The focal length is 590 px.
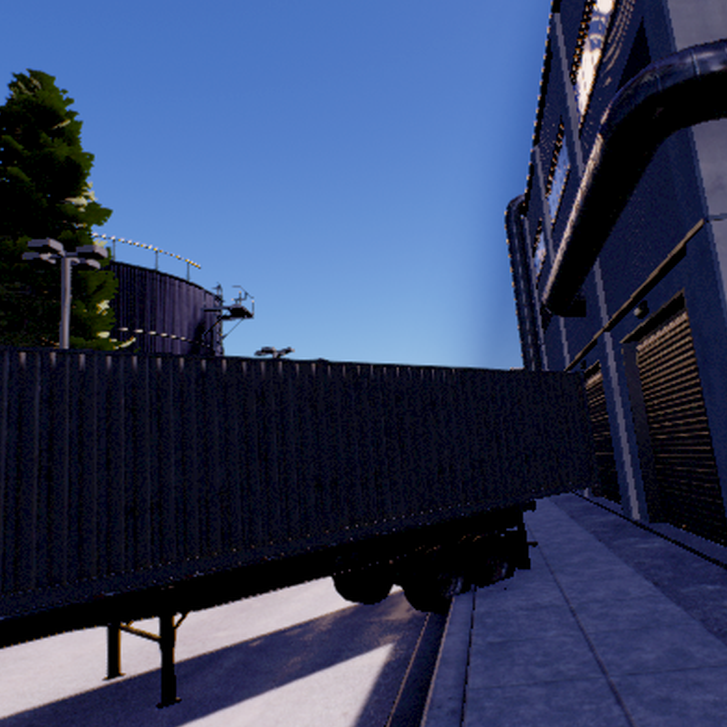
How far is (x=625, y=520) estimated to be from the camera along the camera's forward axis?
15.2 metres

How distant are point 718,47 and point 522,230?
83.3 ft

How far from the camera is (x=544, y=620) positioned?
695 cm

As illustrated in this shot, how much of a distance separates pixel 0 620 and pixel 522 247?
1161 inches

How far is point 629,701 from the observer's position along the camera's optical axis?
448 centimetres

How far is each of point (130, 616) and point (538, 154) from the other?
77.7 ft

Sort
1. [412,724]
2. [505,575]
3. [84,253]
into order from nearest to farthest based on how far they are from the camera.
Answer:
[412,724] < [505,575] < [84,253]

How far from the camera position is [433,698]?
16.9ft

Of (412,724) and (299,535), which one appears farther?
(299,535)

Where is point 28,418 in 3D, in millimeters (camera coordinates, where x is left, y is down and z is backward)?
(3084, 501, -6210)

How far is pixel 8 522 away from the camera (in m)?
5.95

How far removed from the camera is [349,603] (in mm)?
10571

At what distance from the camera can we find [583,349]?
1835cm

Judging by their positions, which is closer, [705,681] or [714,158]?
[705,681]

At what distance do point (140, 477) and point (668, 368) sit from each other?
33.5 feet

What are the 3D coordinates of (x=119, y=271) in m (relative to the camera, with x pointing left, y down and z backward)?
(10.55, -4.17, -28.42)

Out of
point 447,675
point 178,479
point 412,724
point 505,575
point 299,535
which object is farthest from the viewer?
point 505,575

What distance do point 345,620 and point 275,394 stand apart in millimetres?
4052

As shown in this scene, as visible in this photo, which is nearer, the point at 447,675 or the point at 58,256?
the point at 447,675

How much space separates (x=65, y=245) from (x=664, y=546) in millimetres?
21253

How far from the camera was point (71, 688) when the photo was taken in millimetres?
8125

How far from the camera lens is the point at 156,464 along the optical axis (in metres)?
6.79

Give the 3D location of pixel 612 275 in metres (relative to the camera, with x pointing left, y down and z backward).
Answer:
(-6.43, -2.26, -14.31)
